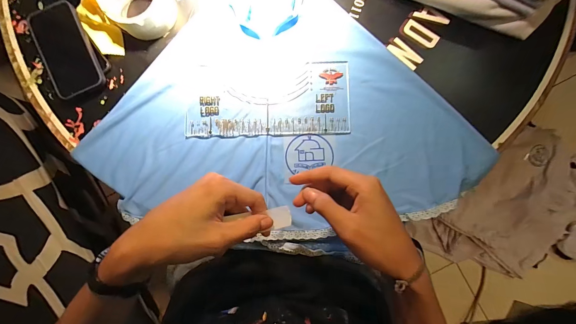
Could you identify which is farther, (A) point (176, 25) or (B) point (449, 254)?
(B) point (449, 254)

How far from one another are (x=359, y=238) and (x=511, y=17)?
1.423 feet

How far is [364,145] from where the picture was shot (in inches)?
15.22

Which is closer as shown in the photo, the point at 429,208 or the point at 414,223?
the point at 429,208

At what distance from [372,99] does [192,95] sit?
28.4cm

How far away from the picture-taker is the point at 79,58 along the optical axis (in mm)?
394

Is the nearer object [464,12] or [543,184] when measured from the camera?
[464,12]

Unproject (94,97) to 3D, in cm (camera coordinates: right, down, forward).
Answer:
(-31.5, -10.5, 40.5)

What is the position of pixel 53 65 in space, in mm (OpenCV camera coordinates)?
(-370, -153, 393)

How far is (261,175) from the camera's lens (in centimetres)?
38.5

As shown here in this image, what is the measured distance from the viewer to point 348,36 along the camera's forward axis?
407 millimetres

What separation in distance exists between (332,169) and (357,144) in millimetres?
147

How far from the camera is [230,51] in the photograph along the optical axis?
15.96 inches

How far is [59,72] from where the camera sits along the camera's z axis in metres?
0.39

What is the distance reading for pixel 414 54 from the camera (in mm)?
405

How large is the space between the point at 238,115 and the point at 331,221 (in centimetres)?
23.5

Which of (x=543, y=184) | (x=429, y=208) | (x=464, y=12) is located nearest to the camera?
(x=429, y=208)

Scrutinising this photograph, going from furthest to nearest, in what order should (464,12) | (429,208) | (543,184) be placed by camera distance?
(543,184), (464,12), (429,208)

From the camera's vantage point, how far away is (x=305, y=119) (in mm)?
390

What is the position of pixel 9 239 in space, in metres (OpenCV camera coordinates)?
(-0.782, 0.217, 0.700)

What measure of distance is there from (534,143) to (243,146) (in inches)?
41.20

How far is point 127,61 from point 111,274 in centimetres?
35.8

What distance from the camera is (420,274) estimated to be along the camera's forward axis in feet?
0.76
